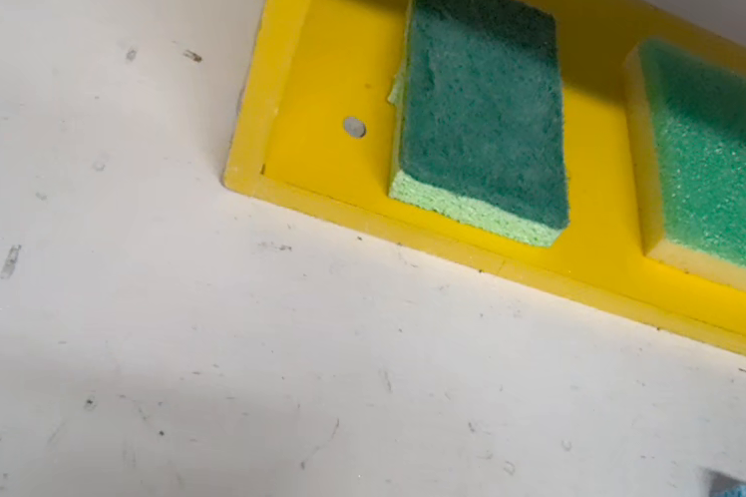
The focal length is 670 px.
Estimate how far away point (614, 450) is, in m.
0.255
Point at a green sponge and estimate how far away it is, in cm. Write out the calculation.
Pixel: (481, 89)
Endpoints: (393, 87), (562, 122)
Apparent size = √((562 - 393)² + (122 - 87)²) = 173 px
Real size ≈ 7.3 cm
Distance from the camera = focal length × real size / apparent size = 670 × 7.3 / 173 = 28.3 cm
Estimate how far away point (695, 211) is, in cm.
28.2
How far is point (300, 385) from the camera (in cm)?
22.2
